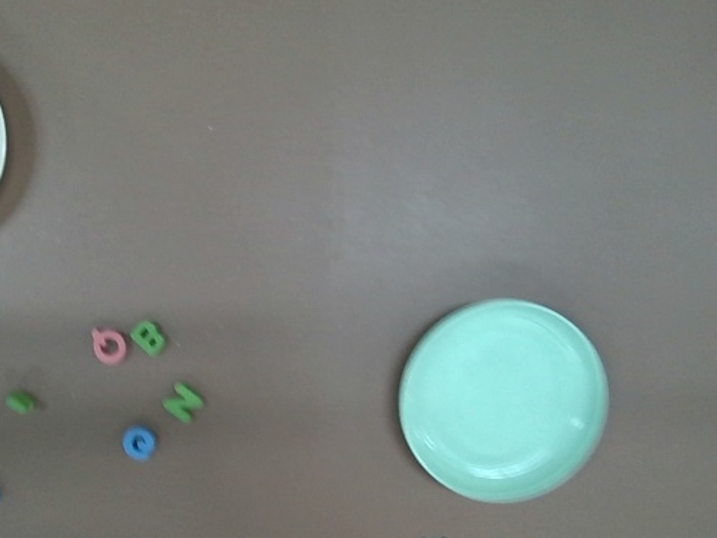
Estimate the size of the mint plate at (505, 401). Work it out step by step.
Real size: about 20.3 cm
Opposite edges: (398, 401), (607, 401)
Apparent size = 607 - 398 = 209 px
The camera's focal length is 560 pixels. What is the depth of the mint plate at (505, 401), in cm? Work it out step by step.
Distance = focal length * real size / apparent size = 560 * 20.3 / 209 = 54.4 cm
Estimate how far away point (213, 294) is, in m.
0.552
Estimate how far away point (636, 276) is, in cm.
54.5
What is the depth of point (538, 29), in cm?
51.4
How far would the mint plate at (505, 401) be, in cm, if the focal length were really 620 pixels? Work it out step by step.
Distance = focal length * real size / apparent size = 620 * 20.3 / 209 = 60.2 cm
